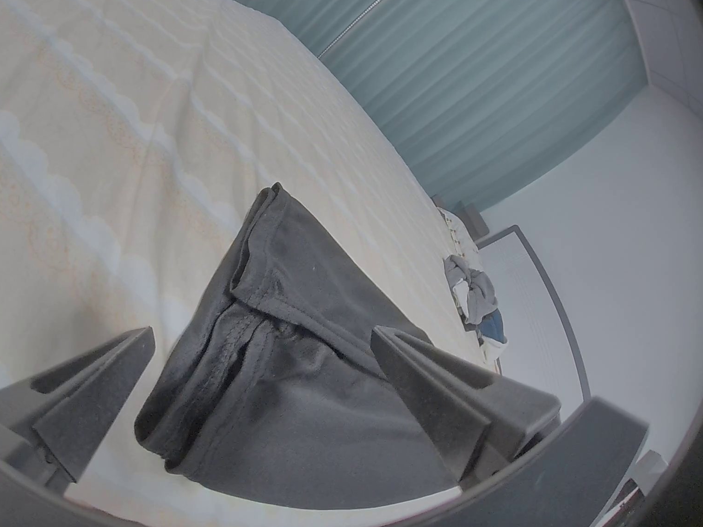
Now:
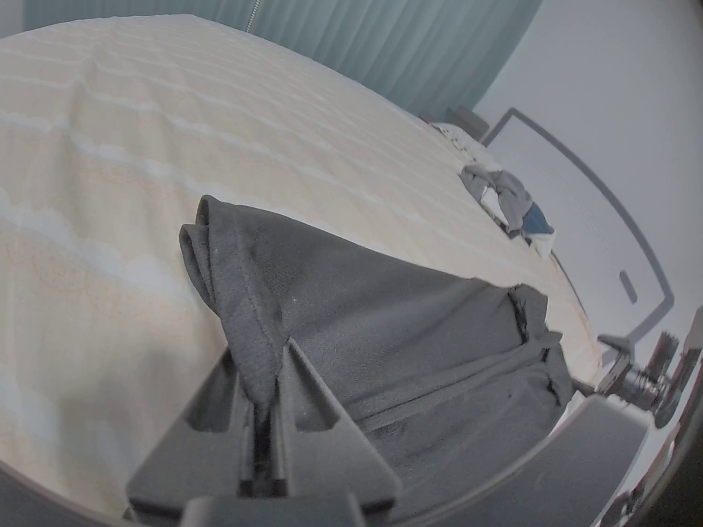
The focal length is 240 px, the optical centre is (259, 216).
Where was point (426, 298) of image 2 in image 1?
[387, 322]
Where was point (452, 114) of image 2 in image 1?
[461, 208]
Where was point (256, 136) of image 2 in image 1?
[310, 158]
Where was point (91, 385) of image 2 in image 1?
[180, 270]
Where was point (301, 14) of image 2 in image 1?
[371, 65]
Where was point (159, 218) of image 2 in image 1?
[242, 185]
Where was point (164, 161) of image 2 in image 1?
[250, 146]
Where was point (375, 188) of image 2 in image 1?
[376, 236]
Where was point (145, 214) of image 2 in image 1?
[235, 177]
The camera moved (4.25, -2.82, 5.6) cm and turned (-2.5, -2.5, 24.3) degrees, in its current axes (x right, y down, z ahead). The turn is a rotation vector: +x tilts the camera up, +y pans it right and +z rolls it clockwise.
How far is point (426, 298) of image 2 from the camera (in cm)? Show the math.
Same point in image 1: (387, 322)
Lens distortion: too large to triangulate
Depth by eye ≈ 15.6 cm
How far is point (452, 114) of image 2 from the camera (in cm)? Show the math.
Same point in image 1: (461, 208)
Lens distortion: too large to triangulate
Depth by eye ≈ 143.0 cm
